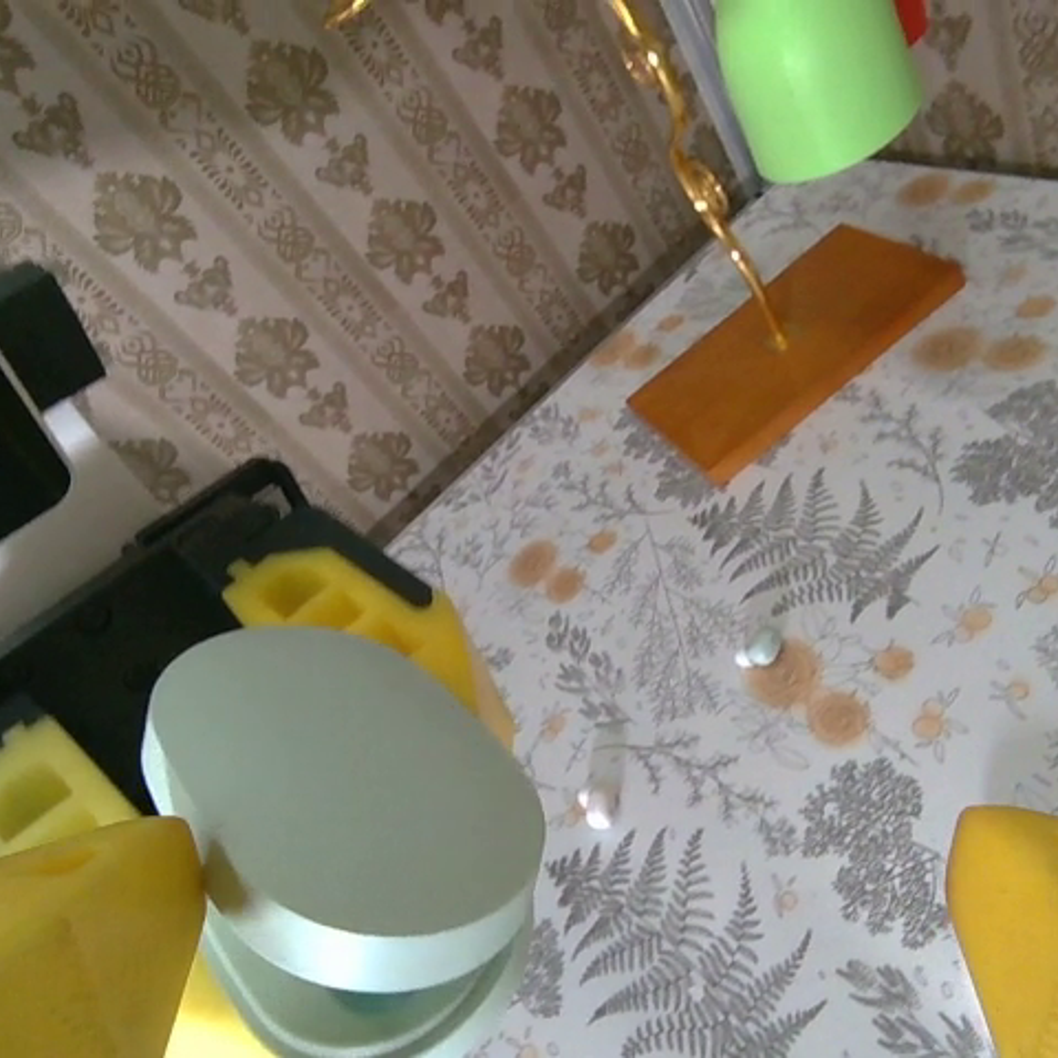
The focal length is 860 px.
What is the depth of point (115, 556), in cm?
17.4
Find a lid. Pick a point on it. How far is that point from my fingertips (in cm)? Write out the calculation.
Where the fingertips would meet: at (577, 856), depth ≈ 9.3 cm
Lid: at (342, 818), depth ≈ 10.0 cm
Ahead = object depth − fingertip depth = 10.0 − 9.3 = 0.7 cm
Right of the fingertips ≈ -2.7 cm
Down from the fingertips ≈ -0.2 cm
Total distance = √(ahead² + right² + down²) = √(0.7² + (-2.7)² + (-0.2)²) = 2.8 cm
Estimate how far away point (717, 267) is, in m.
0.73
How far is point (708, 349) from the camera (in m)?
0.63
